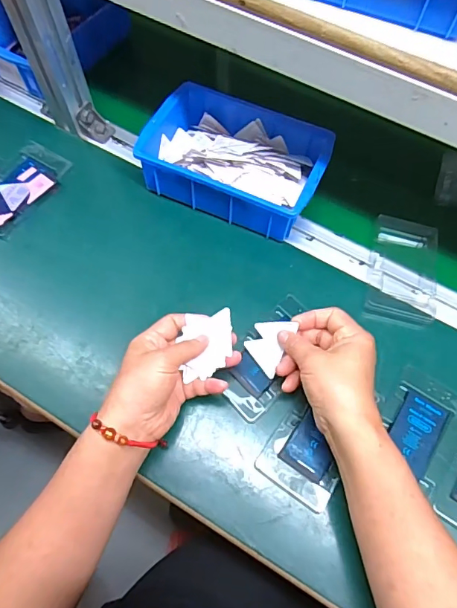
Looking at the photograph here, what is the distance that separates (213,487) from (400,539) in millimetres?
165

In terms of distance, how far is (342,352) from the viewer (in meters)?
0.382

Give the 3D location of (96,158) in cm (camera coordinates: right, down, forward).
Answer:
(-17.2, -18.9, 58.0)

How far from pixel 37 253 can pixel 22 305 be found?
2.55 inches

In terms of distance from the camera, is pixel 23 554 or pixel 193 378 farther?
pixel 193 378

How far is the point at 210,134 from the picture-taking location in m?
0.546

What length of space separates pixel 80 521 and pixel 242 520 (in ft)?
0.465

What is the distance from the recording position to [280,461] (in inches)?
16.57

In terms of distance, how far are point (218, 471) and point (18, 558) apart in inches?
6.89

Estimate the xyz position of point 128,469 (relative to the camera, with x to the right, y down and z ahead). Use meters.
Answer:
(-0.084, 0.139, 0.373)

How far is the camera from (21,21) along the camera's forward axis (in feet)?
1.503

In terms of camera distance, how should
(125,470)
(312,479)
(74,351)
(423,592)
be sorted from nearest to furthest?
(423,592), (125,470), (312,479), (74,351)

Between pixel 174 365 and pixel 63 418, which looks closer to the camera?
pixel 174 365

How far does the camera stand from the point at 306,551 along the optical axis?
39.2 centimetres

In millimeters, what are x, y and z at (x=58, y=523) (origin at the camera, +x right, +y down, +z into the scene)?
(-134, 174, 352)

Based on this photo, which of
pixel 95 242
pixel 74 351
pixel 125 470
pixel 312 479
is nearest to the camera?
pixel 125 470

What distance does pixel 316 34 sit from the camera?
349 mm

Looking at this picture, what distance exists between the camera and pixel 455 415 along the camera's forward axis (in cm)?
43.6

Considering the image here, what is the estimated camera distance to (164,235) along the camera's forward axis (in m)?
0.530

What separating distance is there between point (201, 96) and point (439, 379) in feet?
1.402

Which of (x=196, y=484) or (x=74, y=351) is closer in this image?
(x=196, y=484)

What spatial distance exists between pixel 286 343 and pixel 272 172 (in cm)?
21.4

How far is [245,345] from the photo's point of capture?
453 mm
